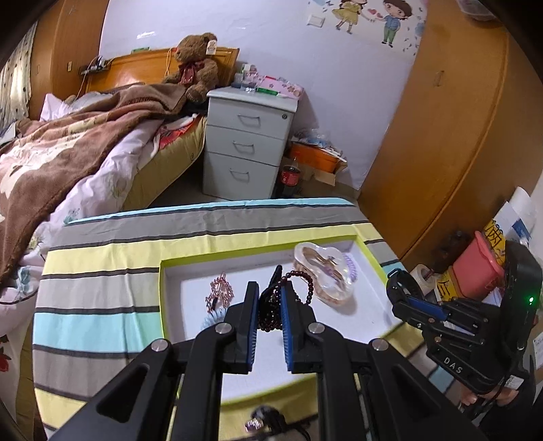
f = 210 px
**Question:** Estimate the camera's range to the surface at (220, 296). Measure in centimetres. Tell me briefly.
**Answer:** 21.4 cm or so.

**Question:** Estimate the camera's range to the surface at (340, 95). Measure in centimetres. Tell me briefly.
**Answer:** 109.8 cm or so.

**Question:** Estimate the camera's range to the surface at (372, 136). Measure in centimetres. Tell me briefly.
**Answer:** 122.1 cm or so.

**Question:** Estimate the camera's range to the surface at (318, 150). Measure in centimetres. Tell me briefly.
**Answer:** 115.2 cm or so.

